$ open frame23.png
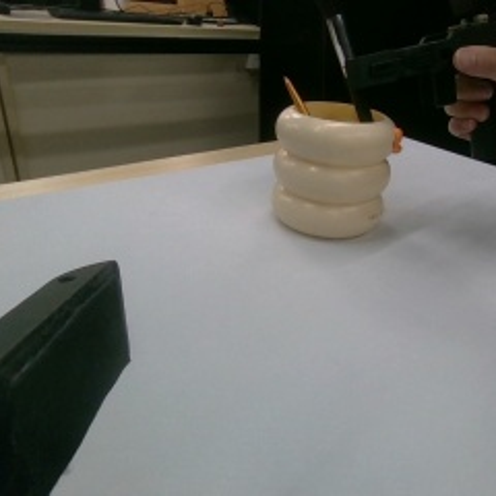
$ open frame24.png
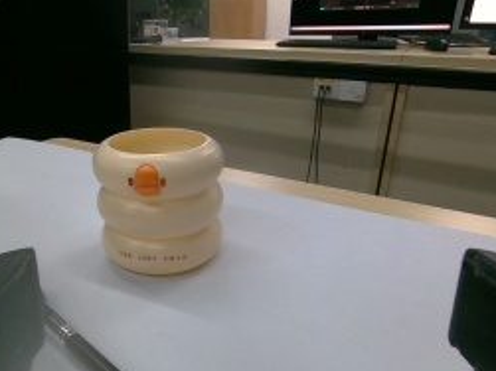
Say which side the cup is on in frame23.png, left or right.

right

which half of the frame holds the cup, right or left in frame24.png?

left

